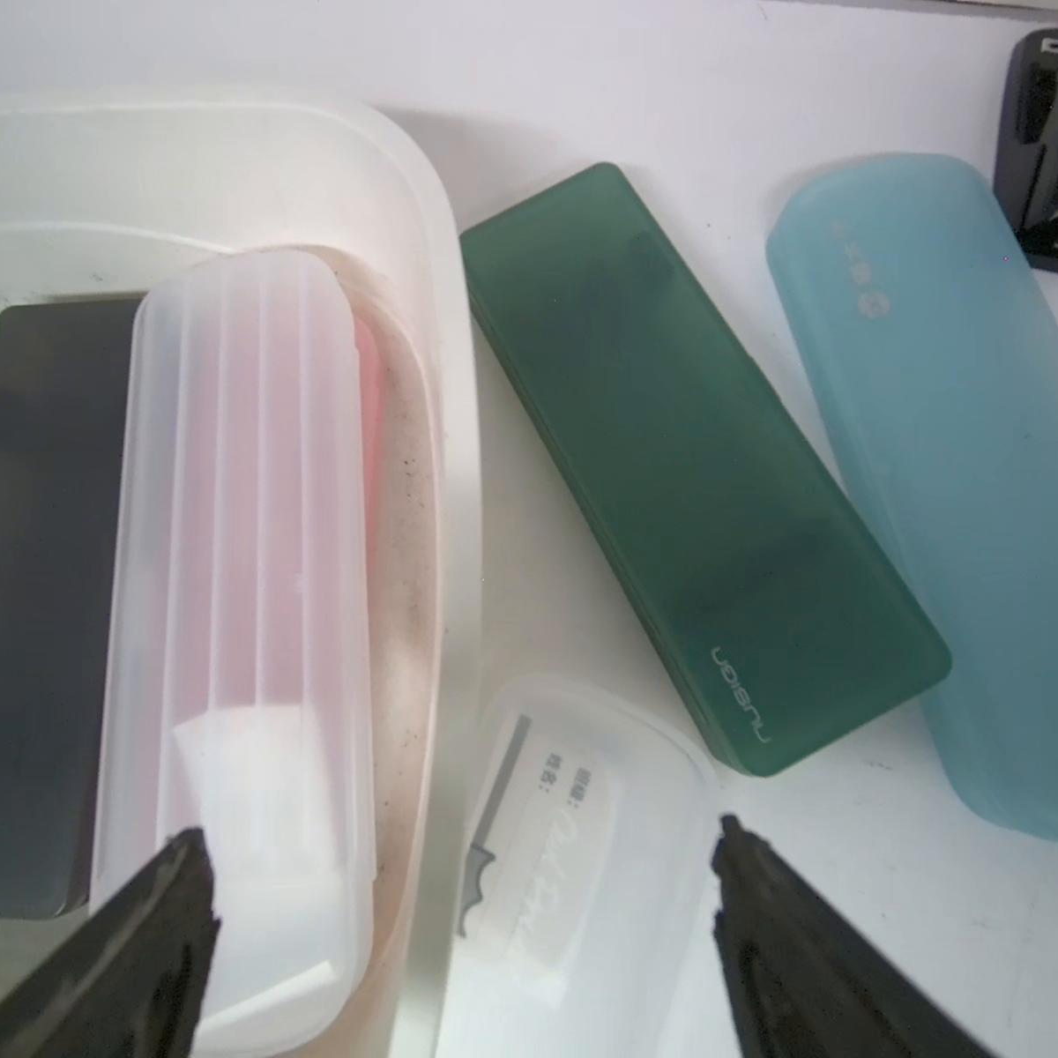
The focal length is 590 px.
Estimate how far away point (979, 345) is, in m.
0.199
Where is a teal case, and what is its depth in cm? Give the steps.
Position in the image: (793, 633)
Edge pixels: (545, 190), (846, 732)
Apparent span = sqrt((846 - 545)^2 + (732 - 190)^2) = 620 px
True span ≈ 19.5 cm
Distance = focal length * true span / apparent span = 590 * 19.5 / 620 = 18.6 cm
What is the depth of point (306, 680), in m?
0.168
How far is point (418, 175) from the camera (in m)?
0.168
